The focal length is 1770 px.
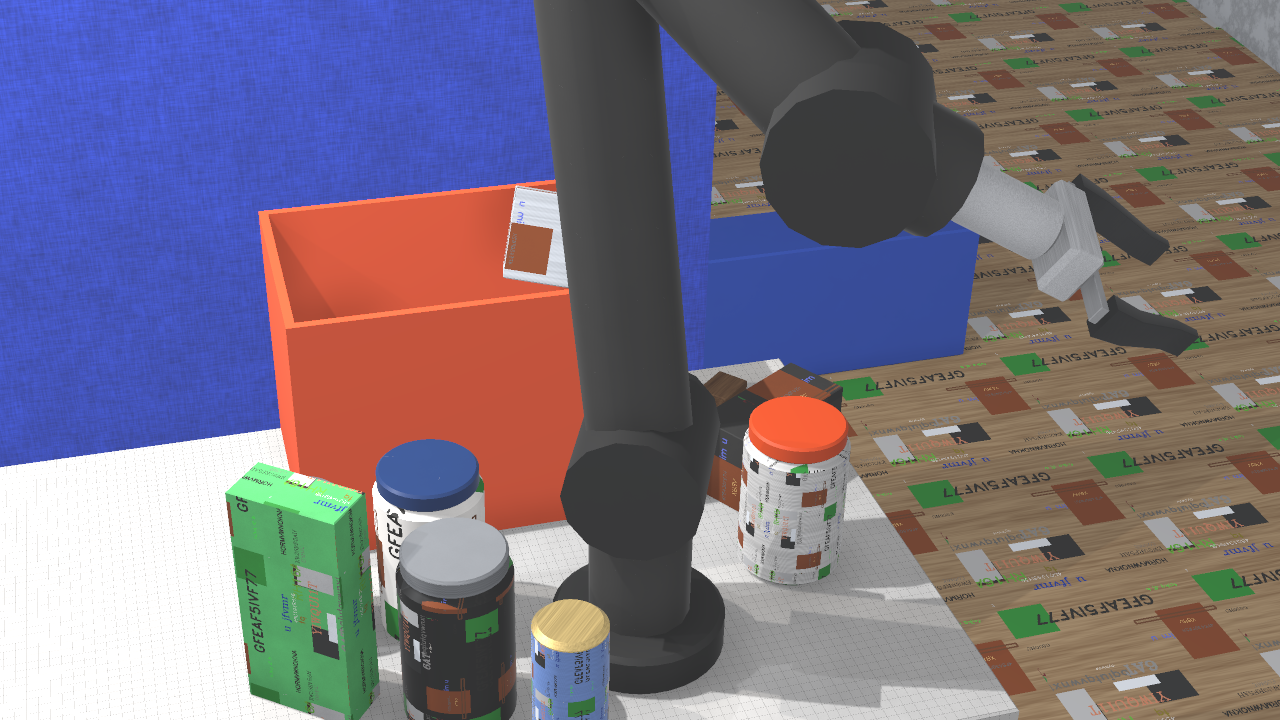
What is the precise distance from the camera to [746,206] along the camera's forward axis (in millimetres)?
3925

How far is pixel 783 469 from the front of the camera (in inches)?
53.77

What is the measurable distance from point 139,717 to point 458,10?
30.01 inches

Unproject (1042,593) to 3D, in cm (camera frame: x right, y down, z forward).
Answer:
(63.7, 36.9, 279.4)

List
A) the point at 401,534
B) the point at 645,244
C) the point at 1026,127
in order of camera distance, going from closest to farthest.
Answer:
the point at 645,244, the point at 401,534, the point at 1026,127

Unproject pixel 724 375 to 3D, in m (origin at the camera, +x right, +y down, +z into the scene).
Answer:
(0.079, 0.015, 1.653)

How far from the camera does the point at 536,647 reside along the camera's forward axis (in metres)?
1.174

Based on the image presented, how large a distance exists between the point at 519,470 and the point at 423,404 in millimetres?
109

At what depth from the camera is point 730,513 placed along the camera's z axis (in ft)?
4.956

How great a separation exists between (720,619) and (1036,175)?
2.949 m

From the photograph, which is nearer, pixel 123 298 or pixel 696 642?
pixel 696 642

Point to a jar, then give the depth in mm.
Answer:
(457, 622), 1205 mm

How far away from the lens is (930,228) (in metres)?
1.069

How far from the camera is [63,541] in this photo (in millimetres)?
1458

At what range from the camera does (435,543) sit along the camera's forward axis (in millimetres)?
1228

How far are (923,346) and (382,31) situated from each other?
185.9 cm

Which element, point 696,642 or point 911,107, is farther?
point 696,642

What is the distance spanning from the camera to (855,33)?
1065mm
